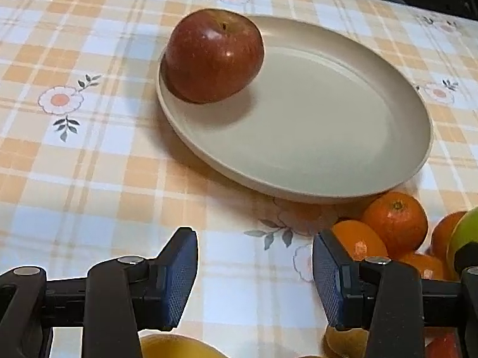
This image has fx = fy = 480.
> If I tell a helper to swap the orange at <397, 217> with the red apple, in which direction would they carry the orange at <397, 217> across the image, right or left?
left
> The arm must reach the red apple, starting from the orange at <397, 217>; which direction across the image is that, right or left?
left
